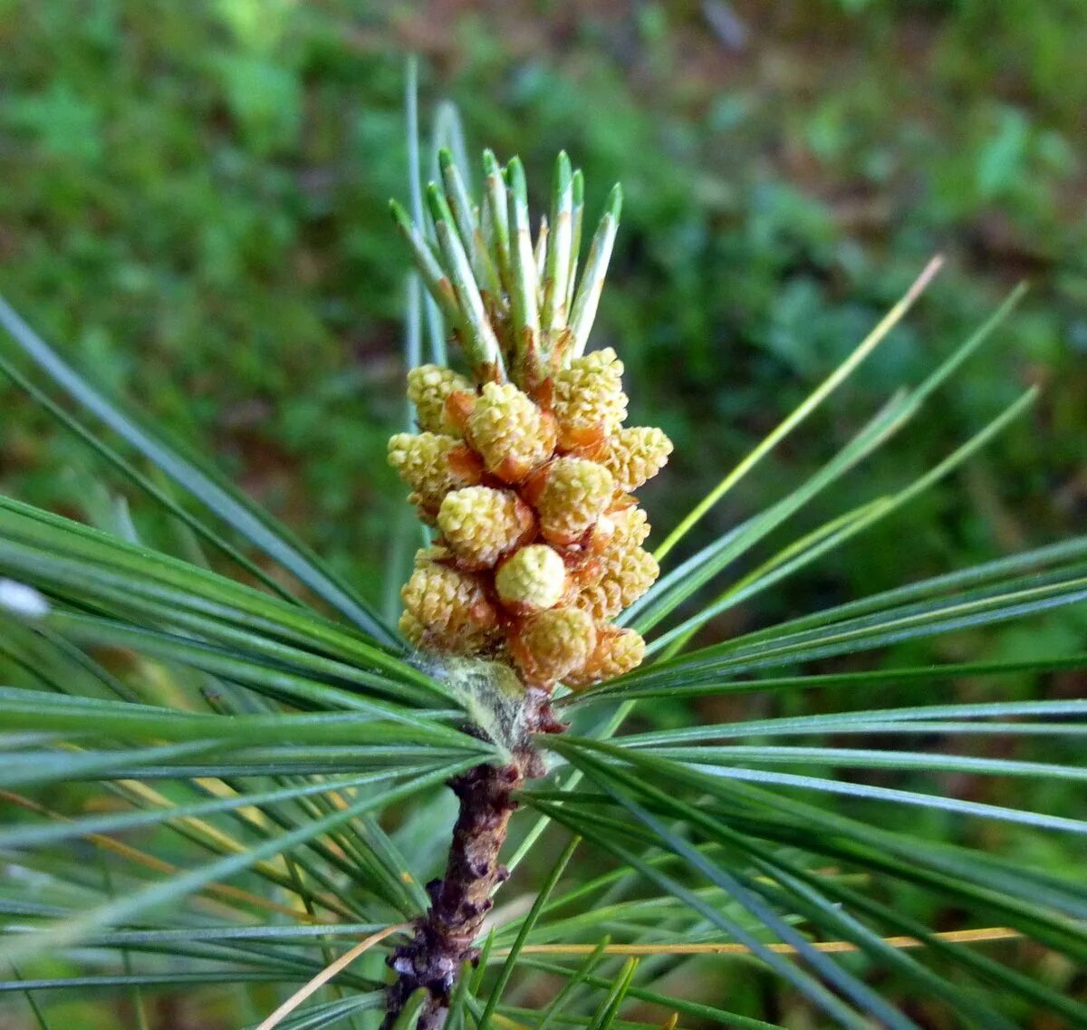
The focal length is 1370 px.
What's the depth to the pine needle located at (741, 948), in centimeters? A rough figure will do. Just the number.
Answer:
19
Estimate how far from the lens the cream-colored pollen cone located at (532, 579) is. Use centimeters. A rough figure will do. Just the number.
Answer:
16
